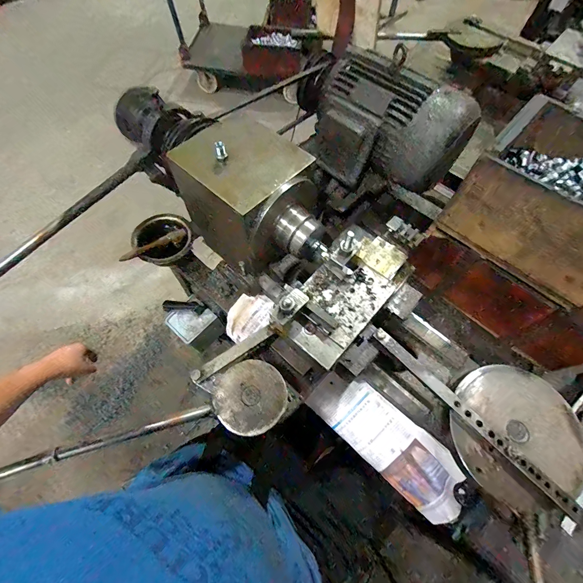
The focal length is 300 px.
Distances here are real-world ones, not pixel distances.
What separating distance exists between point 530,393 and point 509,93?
2.938ft

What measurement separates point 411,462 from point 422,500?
0.06 m

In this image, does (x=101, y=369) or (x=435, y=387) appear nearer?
(x=435, y=387)

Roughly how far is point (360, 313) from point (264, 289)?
18.9 centimetres

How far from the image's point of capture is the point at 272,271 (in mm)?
613

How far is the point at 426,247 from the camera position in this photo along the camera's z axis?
23.86 inches

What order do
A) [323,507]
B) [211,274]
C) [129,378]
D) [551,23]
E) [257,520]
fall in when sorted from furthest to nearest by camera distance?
[551,23] → [129,378] → [211,274] → [323,507] → [257,520]

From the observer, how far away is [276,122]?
2.325 feet

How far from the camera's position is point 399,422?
0.54 metres

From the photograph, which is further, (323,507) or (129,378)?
(129,378)

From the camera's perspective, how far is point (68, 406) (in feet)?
4.07

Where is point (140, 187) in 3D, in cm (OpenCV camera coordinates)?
(-74.5, -51.2, 149.3)

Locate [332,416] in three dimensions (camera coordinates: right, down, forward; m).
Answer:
(0.077, 0.237, 0.572)

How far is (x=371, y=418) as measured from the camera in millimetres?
549

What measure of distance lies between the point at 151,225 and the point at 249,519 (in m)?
0.62

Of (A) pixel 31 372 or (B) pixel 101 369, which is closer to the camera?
(A) pixel 31 372

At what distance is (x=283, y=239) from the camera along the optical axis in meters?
0.47

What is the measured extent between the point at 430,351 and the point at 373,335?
0.391ft

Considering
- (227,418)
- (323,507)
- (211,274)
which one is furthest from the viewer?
(211,274)

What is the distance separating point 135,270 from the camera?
59.95 inches

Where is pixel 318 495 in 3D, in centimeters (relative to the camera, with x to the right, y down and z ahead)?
(5.1, 39.4, 58.5)

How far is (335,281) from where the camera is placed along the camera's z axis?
1.559 ft

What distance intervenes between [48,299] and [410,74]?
1710 mm
